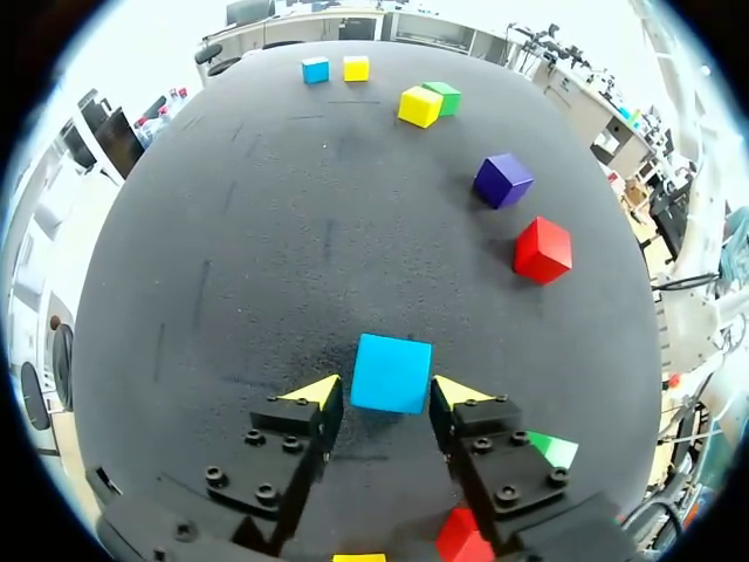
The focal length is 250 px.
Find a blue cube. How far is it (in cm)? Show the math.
Position in the image: (391, 371)
Opposite edges: (354, 369), (428, 380)
Apparent span = sqrt((428 - 354)**2 + (380 - 369)**2) = 75 px
Actual span ~ 3.0 cm
Distance = focal length * actual span / apparent span = 250 * 3.0 / 75 = 10.0 cm
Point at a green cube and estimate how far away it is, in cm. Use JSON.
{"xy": [451, 96], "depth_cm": 19.3}
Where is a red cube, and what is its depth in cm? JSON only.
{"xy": [542, 246], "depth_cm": 12.8}
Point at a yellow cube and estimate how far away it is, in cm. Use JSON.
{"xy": [419, 102], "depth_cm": 17.8}
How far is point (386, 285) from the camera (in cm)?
14.1
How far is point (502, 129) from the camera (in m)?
0.225
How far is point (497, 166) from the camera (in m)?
0.149
